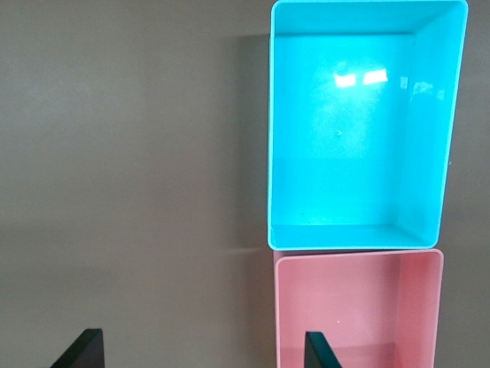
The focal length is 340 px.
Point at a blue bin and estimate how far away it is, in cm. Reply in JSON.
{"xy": [366, 71], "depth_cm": 52.6}
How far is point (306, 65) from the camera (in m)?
0.524
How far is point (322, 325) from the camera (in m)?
0.616
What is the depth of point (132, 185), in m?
0.563
